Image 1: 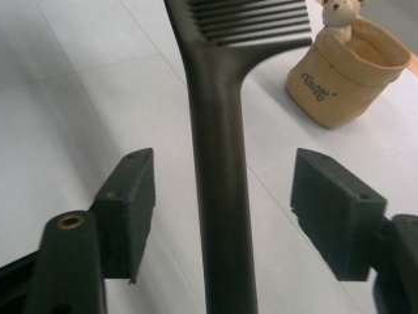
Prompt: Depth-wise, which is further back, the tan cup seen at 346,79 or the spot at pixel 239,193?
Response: the tan cup seen at 346,79

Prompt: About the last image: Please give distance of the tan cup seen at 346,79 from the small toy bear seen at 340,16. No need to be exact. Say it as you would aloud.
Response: five centimetres

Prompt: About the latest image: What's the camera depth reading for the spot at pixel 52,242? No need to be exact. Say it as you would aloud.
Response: six centimetres

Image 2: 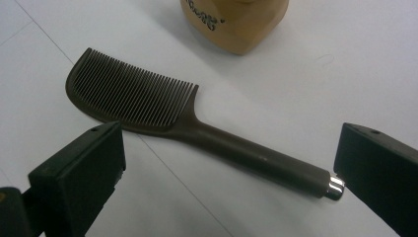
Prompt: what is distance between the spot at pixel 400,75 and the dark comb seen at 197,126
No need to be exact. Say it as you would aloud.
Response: sixteen centimetres

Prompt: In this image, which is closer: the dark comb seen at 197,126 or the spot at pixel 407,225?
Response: the spot at pixel 407,225

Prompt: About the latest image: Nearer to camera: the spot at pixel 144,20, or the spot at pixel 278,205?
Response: the spot at pixel 278,205

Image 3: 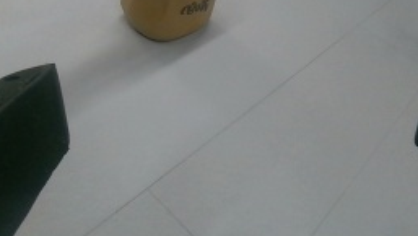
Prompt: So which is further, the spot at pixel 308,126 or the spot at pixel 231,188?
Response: the spot at pixel 308,126

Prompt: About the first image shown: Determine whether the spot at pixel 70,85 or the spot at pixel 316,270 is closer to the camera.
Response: the spot at pixel 316,270

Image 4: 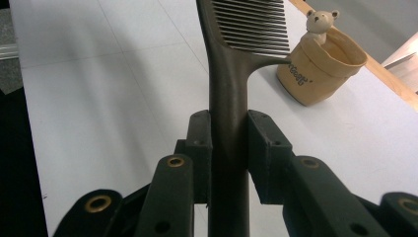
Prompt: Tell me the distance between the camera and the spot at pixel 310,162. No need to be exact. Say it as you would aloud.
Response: seven centimetres

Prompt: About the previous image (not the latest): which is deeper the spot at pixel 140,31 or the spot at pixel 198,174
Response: the spot at pixel 140,31

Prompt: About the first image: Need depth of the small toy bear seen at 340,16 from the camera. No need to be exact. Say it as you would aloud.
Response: twenty-three centimetres

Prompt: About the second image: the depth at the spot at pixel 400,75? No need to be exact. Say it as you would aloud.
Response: seventeen centimetres

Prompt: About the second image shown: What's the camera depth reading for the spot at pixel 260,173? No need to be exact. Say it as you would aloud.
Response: fourteen centimetres

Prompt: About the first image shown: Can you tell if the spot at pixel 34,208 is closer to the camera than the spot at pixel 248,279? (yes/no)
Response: no

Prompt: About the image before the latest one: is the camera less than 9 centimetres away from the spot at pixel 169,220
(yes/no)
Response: no

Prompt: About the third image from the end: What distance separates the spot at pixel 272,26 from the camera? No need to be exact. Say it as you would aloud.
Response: fifteen centimetres

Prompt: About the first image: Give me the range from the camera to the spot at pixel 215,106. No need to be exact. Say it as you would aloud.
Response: nine centimetres

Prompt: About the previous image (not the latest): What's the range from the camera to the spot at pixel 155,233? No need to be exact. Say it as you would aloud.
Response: twenty-one centimetres

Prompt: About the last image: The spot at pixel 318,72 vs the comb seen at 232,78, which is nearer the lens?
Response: the comb seen at 232,78

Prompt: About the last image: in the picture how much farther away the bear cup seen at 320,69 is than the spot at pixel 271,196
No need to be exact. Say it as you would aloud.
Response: eighteen centimetres

